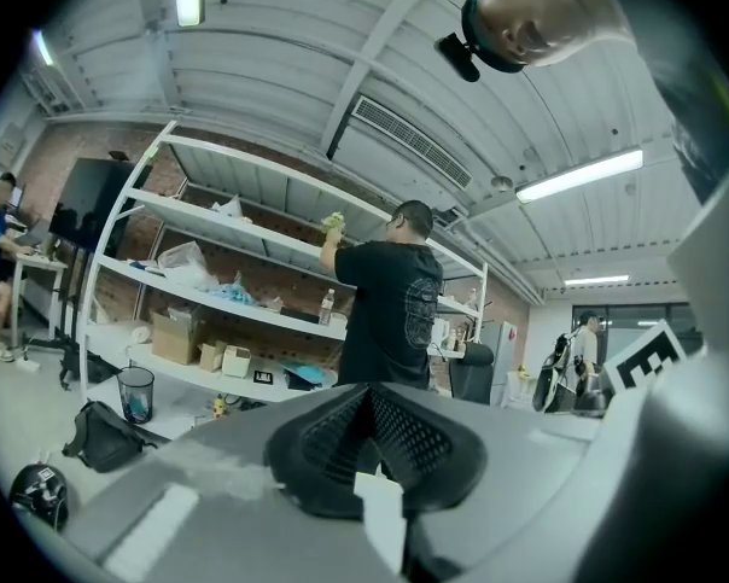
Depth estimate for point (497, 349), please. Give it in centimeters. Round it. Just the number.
184
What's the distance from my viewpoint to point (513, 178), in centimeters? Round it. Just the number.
137
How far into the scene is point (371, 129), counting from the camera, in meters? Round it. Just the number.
1.18
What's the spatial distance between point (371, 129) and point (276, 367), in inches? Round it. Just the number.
78
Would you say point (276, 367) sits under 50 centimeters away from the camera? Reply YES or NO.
NO
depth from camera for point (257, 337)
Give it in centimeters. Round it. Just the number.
133
